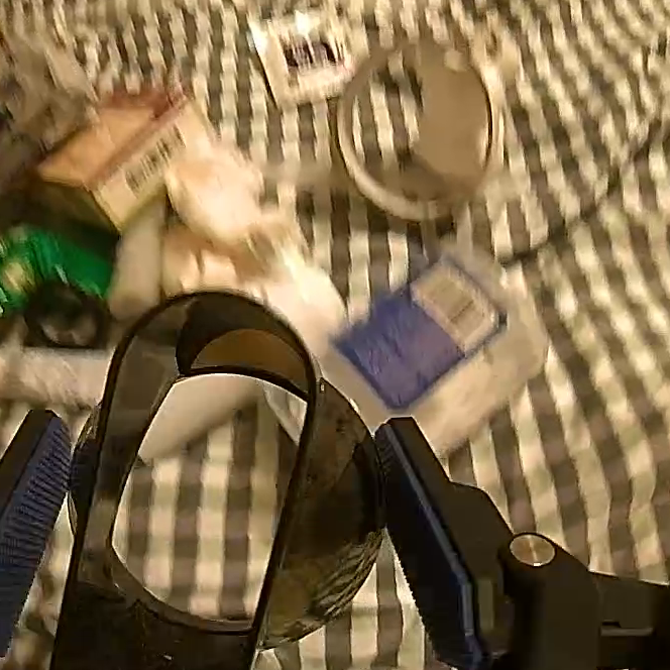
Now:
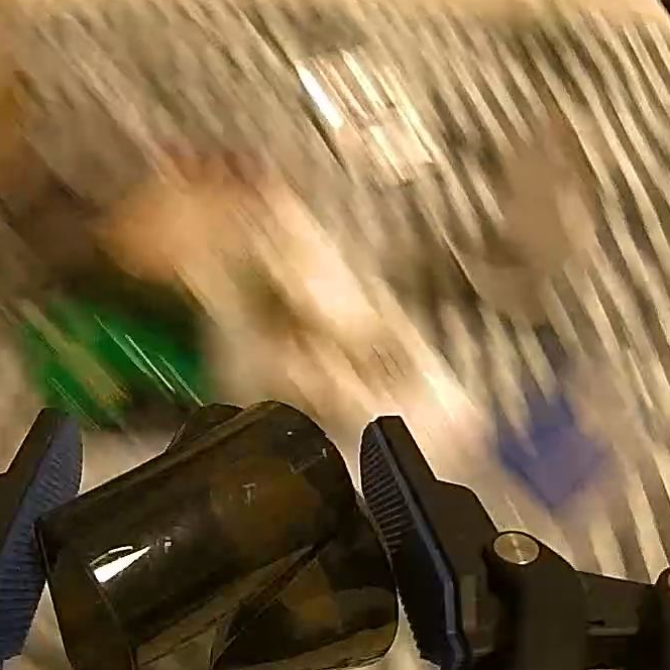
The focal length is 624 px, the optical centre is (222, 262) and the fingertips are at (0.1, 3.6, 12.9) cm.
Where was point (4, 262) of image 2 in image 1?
out of view
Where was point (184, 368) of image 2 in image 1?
[101, 281]
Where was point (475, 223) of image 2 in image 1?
[395, 148]
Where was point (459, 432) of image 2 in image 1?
[319, 327]
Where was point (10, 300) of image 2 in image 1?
out of view
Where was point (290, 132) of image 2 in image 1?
[233, 78]
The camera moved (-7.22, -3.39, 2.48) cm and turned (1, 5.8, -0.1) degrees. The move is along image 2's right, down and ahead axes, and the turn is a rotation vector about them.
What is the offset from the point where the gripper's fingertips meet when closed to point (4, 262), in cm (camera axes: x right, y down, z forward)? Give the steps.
In image 1: out of view, so can't triangulate
Depth ≈ 27.0 cm
Right of the camera ≈ -9.9 cm
Down from the camera ≈ 0.0 cm
From the fingertips = (right, down, depth) - fingertips = (-9.9, 0.0, 27.0) - (0.1, 3.6, 12.9) = (-10.0, -3.6, 14.1) cm
Would the fingertips close on that exact spot? no
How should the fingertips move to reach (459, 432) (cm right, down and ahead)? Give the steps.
In image 1: (319, 327)
Lens distortion: too large to triangulate
Depth ≈ 20.6 cm
Right of the camera ≈ 8.5 cm
Down from the camera ≈ 6.1 cm
From the fingertips = (right, down, depth) - fingertips = (8.5, 6.1, 20.6) - (0.1, 3.6, 12.9) = (8.4, 2.5, 7.7) cm
Would the fingertips close on that exact spot? no
